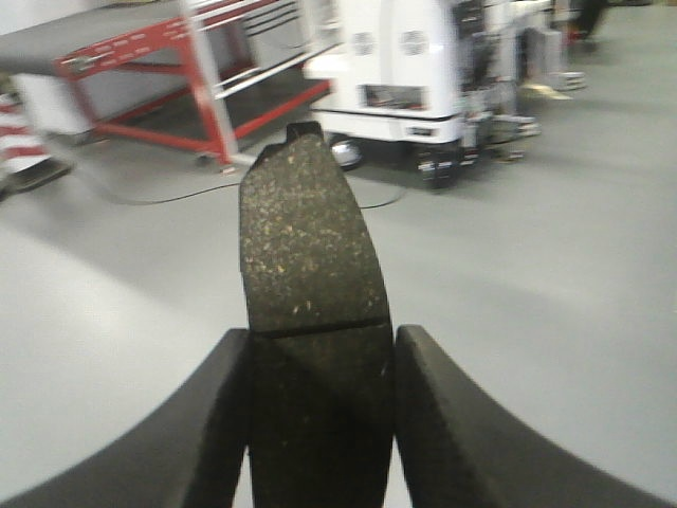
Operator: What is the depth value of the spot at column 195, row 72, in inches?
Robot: That's 98.6 inches.
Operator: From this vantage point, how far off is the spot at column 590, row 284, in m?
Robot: Roughly 1.594 metres.
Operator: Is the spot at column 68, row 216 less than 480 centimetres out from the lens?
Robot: yes
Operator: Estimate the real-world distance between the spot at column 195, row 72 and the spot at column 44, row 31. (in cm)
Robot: Looks like 83.0 centimetres.
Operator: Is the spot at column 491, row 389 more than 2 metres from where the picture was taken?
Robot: no
